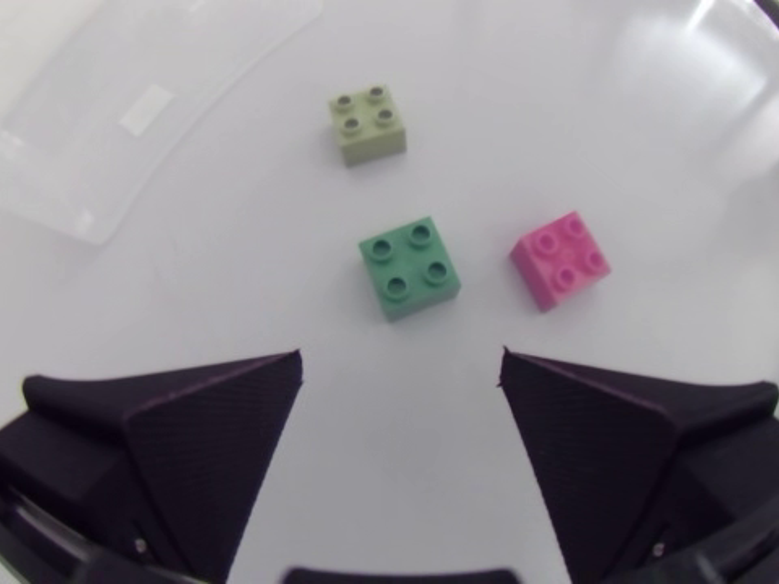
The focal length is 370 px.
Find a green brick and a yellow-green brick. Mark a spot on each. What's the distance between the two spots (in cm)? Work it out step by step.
Green brick: at (411, 266), depth ≈ 14.1 cm
Yellow-green brick: at (367, 124), depth ≈ 16.2 cm
Gap across the image ≈ 6.9 cm
Depth gap = 16.2 - 14.1 = 2.1 cm
Straight-line distance = √(gap across the image² + depth gap²) = √(6.9² + 2.1²) = 7.2 cm
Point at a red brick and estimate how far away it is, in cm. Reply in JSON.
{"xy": [560, 258], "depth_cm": 14.0}
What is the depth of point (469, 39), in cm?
20.4
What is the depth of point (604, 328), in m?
0.149
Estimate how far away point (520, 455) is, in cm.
13.5
